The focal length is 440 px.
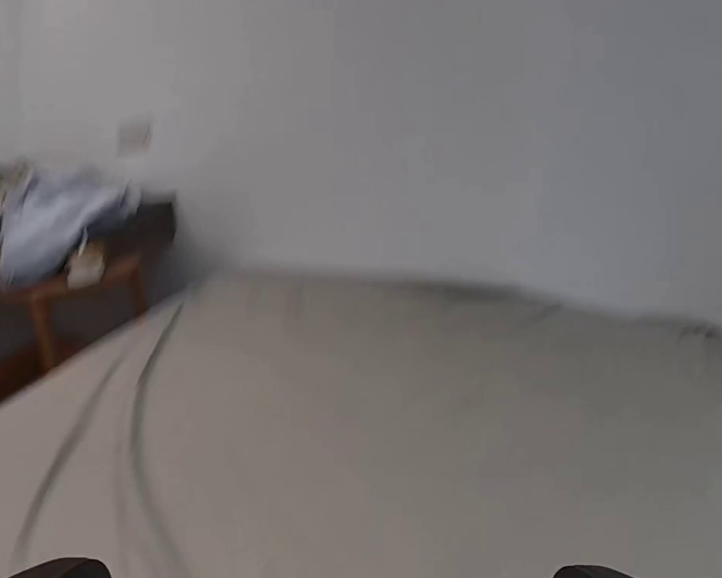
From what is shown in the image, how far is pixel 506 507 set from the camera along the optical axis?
46.9 cm

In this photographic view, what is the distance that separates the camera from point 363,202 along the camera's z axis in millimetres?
1324

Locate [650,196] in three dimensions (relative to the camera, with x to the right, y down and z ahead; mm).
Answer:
(832, -294, 1089)

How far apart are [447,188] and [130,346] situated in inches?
36.94

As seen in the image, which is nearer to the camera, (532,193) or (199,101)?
(532,193)

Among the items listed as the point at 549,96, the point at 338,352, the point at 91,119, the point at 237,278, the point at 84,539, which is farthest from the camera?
the point at 91,119

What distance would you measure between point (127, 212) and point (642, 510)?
4.595 feet

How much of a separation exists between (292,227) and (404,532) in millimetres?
1112

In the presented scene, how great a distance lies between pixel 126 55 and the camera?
135.1 cm

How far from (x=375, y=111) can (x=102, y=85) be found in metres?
1.081

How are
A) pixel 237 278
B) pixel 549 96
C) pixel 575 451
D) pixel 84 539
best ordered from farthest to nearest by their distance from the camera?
pixel 237 278 → pixel 549 96 → pixel 575 451 → pixel 84 539

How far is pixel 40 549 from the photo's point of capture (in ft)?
1.120

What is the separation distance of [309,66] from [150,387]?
1030 mm

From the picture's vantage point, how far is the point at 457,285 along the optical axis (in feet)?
4.269

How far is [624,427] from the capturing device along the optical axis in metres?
0.625

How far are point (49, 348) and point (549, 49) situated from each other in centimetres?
155.3

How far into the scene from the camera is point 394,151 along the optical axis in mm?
1256

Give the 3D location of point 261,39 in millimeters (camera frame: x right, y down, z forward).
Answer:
(-299, -801, 1238)

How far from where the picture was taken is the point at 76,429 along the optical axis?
562 millimetres

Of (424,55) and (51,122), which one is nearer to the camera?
(424,55)

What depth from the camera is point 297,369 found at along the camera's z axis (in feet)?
2.572

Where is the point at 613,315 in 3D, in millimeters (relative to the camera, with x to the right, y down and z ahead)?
(735, 53, 1147)

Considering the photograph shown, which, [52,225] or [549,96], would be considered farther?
[549,96]
